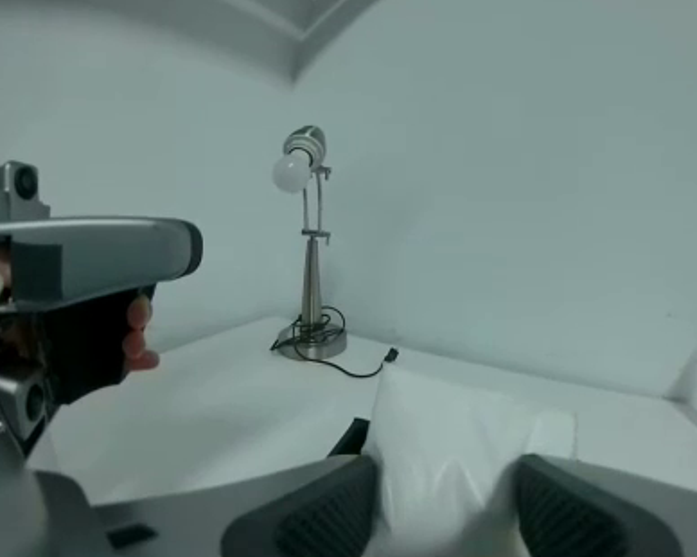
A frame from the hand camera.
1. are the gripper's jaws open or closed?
open, with a gap between them
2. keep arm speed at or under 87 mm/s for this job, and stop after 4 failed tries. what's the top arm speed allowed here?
87 mm/s
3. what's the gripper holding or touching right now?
there's a soft, wrinkly white thing between its fingers, but it's hard to tell if it's gripped yet.
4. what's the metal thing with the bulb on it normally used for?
lighting up a desk
5. Check whether the distance from the camera to the spot at 670,397 is below 13 centimetres.
No.
6. Tell me the distance from the camera to the spot at 326,248. A rough figure will do.
74 centimetres.
